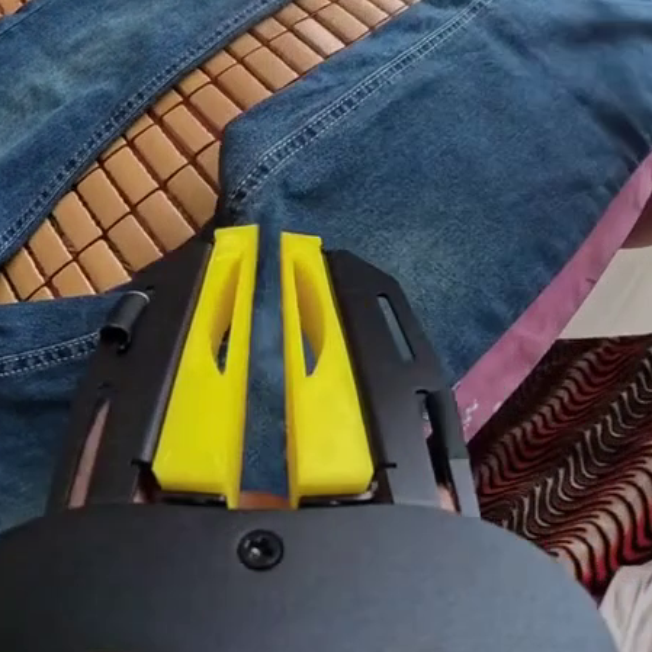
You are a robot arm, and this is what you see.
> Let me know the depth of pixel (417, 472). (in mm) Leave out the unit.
71
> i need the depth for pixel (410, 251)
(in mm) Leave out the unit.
250
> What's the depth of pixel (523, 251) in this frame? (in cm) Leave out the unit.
26.1
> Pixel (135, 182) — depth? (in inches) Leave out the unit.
9.7
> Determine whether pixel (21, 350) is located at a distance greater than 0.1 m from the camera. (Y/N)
Y
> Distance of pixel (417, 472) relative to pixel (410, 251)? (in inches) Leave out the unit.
7.7
